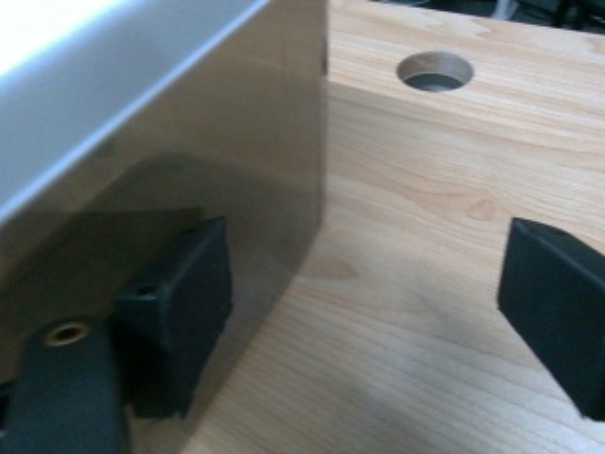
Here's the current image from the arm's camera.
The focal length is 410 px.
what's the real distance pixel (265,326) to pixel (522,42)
roughly 0.261 metres
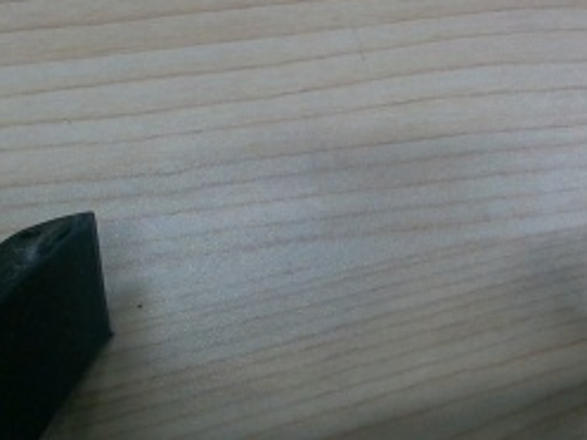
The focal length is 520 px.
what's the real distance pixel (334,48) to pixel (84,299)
roughly 0.083 metres
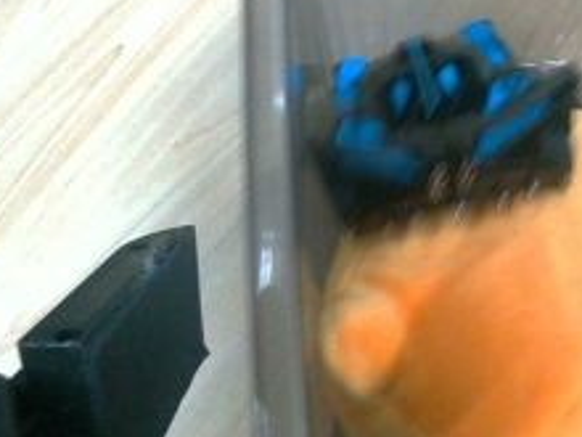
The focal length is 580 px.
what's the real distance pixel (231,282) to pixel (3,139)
roughly 0.130 metres
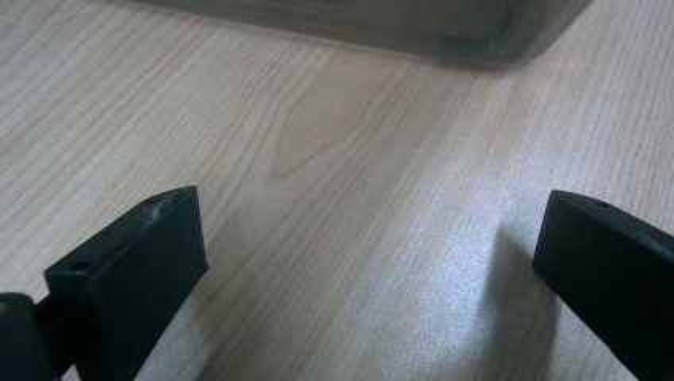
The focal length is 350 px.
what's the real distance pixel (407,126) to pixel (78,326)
roughly 0.100 metres
